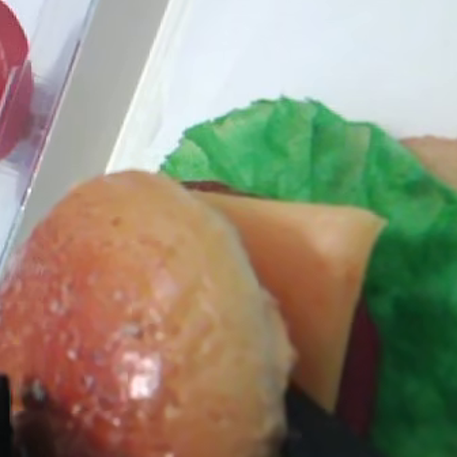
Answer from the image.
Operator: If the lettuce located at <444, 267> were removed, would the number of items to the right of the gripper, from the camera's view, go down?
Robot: Yes.
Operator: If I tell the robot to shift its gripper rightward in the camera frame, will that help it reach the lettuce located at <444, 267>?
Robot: Yes.
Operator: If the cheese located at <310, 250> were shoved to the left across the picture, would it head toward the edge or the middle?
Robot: The middle.
